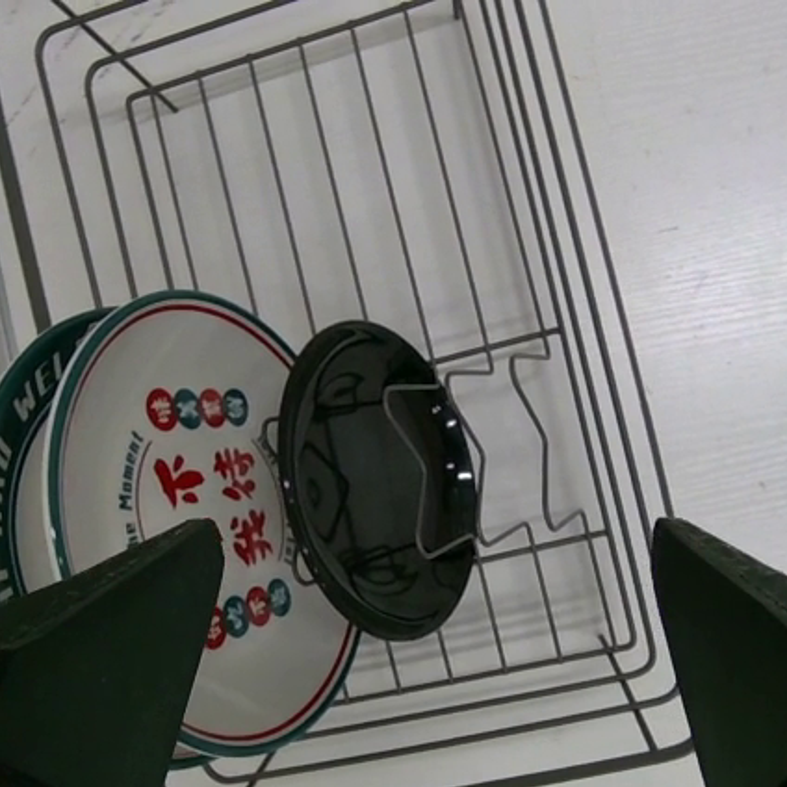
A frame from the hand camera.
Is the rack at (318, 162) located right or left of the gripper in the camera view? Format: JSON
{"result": "left"}
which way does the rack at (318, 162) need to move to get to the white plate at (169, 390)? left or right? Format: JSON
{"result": "left"}
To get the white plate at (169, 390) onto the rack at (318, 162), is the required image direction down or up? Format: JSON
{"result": "up"}
